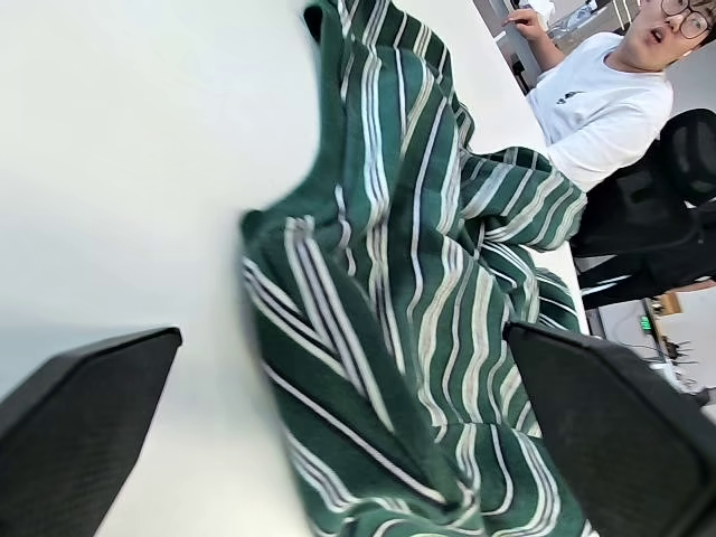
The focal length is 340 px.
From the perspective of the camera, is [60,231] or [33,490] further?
[60,231]

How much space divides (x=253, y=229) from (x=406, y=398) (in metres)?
0.08

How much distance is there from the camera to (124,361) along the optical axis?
0.07 metres

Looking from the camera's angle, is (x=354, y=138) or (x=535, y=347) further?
(x=354, y=138)

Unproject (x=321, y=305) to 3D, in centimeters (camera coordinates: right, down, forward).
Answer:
(-1.1, 0.4, 11.4)

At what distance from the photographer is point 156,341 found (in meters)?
0.08

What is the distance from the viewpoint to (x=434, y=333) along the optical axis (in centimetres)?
16.4

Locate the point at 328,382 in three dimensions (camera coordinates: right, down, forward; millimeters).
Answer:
(-9, 29, 111)

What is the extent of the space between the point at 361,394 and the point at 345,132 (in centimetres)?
13.5

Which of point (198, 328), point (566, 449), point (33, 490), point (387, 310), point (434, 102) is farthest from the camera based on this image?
point (434, 102)

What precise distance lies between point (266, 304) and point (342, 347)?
29 mm

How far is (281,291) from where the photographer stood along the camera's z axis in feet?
0.37

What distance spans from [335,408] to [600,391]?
0.07 m

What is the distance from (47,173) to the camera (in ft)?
0.29

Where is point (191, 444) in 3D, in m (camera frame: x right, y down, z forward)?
(-0.045, 0.042, 0.095)

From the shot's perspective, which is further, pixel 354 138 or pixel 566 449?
pixel 354 138

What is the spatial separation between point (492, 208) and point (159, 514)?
0.23 m

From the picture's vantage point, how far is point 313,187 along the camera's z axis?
15.4 centimetres

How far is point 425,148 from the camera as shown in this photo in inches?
7.67

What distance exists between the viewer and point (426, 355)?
0.16m

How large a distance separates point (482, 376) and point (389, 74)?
0.598 ft

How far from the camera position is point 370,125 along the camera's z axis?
0.18 meters

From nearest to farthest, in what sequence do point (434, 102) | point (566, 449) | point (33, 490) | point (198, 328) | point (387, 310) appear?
point (33, 490), point (566, 449), point (198, 328), point (387, 310), point (434, 102)
